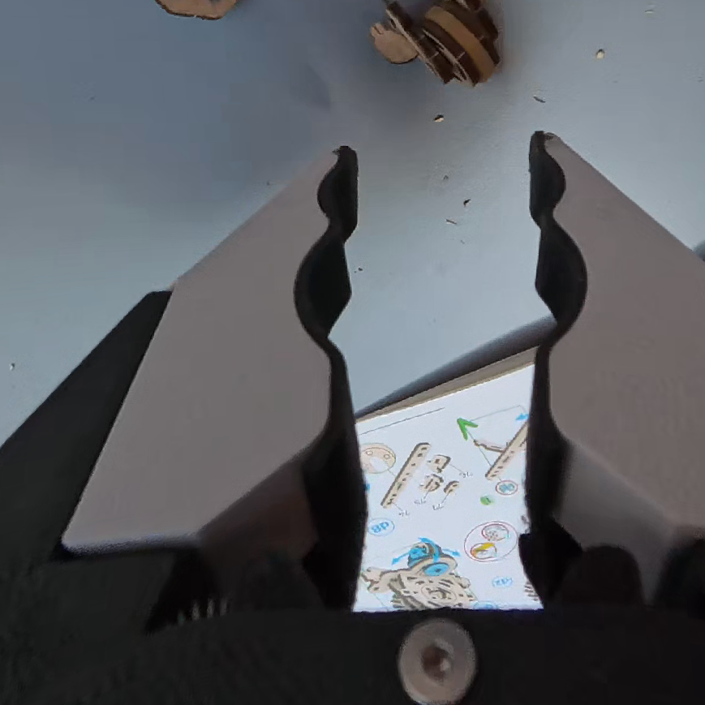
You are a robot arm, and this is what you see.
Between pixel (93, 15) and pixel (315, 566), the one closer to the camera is pixel (93, 15).
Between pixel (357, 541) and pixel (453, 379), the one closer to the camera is pixel (453, 379).
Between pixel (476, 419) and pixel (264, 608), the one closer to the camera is pixel (264, 608).
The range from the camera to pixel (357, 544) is 10.3 inches.
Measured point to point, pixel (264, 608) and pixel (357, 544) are 8.0 inches apart.
